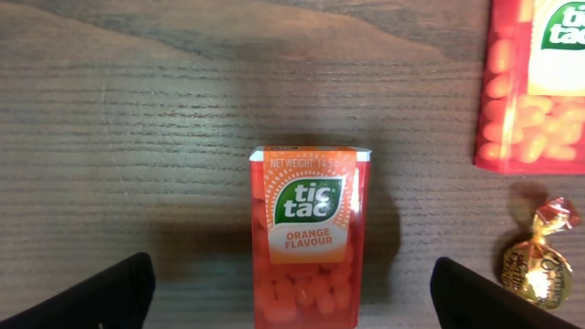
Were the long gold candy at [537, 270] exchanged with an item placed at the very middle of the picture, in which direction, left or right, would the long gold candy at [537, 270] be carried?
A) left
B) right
A
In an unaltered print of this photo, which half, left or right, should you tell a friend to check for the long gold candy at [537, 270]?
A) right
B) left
A
